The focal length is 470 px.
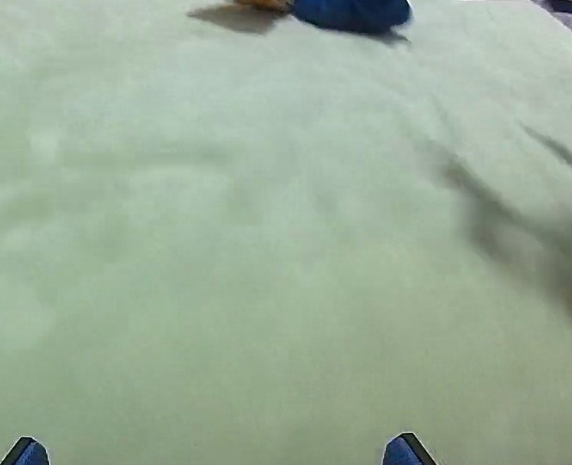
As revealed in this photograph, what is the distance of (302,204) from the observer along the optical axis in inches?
7.64

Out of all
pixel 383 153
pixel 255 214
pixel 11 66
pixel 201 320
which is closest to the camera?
pixel 201 320

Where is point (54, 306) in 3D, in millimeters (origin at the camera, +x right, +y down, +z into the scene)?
(-79, 23, 146)

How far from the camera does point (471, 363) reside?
15.1cm

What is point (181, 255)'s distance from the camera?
6.63 inches

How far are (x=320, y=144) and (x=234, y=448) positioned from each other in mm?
150

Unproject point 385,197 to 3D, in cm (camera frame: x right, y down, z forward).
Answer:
(4.4, -1.6, 20.5)

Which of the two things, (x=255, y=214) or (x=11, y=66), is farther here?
(x=11, y=66)

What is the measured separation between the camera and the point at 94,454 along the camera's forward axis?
0.114 metres

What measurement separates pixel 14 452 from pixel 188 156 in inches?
5.92

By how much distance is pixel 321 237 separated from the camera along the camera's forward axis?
0.599 feet

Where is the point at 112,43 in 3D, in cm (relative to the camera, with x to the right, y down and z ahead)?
(-11.5, -13.8, 29.8)

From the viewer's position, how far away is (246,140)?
0.729ft

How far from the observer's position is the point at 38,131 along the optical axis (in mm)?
217

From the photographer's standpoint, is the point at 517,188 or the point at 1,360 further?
the point at 517,188

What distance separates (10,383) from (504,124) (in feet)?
0.981

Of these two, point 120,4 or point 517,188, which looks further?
point 120,4

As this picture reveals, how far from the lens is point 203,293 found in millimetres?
158

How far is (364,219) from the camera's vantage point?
7.61 inches

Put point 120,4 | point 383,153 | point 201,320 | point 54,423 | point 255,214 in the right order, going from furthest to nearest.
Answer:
point 120,4
point 383,153
point 255,214
point 201,320
point 54,423

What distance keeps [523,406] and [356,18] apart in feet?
0.999

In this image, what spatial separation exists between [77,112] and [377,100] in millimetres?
167

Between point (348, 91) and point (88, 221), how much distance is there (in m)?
0.168
